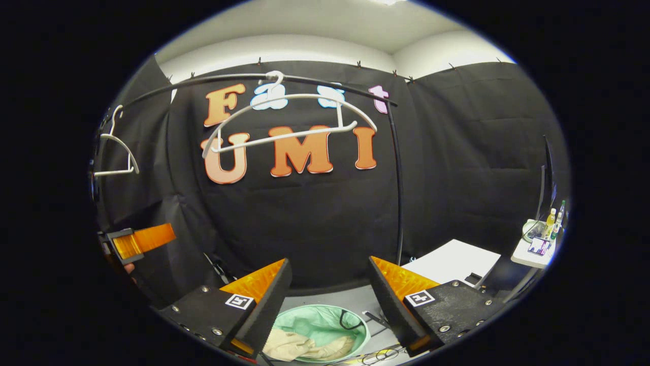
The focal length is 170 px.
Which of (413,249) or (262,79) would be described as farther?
(413,249)

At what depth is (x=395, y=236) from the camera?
1.053 m

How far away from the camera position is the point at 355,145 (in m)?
1.023

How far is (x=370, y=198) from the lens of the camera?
40.23 inches

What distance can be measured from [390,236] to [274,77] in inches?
46.38

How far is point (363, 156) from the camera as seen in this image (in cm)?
103.7

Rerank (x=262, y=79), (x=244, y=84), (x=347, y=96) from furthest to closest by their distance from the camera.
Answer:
(x=347, y=96)
(x=244, y=84)
(x=262, y=79)

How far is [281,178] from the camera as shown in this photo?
0.905 meters

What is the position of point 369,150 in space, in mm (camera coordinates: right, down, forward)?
(294, -282, 1048)

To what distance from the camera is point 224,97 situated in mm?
750

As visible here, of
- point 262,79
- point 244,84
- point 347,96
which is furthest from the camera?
point 347,96

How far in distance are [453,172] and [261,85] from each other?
5.080ft

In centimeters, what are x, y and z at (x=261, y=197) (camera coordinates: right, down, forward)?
(-36.9, 6.9, 88.1)

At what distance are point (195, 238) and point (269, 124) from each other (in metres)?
0.950

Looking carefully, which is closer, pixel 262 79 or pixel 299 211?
pixel 262 79

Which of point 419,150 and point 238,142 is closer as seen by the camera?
point 238,142

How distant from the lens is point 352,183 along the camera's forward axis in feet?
3.275

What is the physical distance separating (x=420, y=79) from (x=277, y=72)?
5.143ft

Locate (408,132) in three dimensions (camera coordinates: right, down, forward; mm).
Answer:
(694, -514, 1172)

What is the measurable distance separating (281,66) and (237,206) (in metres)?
1.142

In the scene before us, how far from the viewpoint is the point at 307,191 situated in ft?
3.058

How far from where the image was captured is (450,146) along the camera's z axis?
0.955m

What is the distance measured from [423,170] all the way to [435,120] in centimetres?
51.4
